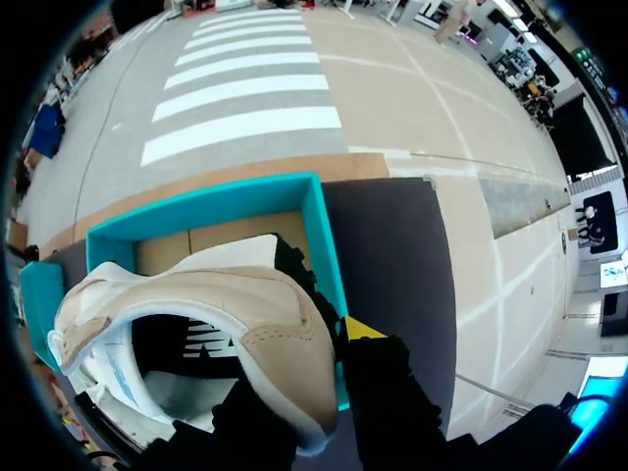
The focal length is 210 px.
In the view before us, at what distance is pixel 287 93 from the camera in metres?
1.251

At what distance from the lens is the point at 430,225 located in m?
0.426

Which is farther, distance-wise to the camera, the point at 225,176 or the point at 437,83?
the point at 437,83

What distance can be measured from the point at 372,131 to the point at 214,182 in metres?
1.132

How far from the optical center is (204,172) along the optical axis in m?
1.051

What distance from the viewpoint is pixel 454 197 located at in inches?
56.68

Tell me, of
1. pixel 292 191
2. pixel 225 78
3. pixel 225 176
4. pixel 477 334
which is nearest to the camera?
pixel 292 191

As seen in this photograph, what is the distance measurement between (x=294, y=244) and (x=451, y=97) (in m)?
2.737

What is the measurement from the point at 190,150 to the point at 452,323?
1574mm

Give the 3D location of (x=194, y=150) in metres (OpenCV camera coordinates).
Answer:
(-0.865, -0.592, 1.049)

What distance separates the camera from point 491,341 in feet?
4.524

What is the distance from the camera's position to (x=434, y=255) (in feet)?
1.374

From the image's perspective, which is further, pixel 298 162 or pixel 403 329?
pixel 298 162

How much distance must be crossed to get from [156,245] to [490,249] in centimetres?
218.1

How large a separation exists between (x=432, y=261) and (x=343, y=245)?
0.685 ft

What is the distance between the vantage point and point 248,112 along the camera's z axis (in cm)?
116.4

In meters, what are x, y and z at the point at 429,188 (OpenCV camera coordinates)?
(0.242, -0.125, 0.440)

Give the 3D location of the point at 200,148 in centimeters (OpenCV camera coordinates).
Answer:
(-82.4, -60.3, 106.0)

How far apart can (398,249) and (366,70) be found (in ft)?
6.590

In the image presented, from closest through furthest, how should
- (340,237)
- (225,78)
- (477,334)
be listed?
(340,237), (225,78), (477,334)

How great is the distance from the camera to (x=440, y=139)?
1.513 meters

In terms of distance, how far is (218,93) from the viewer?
1.129 meters

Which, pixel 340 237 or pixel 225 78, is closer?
pixel 340 237
